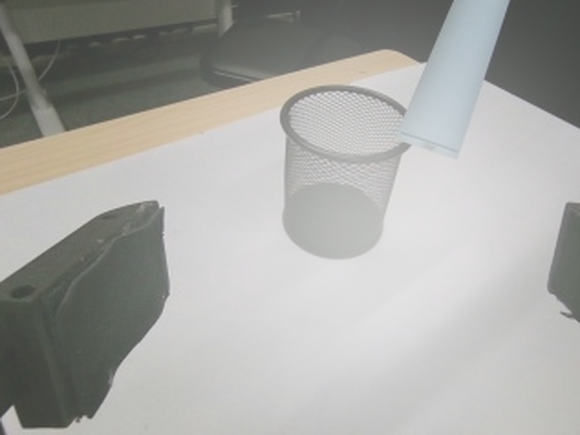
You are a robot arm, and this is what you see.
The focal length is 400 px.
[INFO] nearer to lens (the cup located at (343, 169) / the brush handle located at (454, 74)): the brush handle
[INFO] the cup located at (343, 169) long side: 5 in
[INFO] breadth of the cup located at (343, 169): 3 in
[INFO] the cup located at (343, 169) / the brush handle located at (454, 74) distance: 4 in
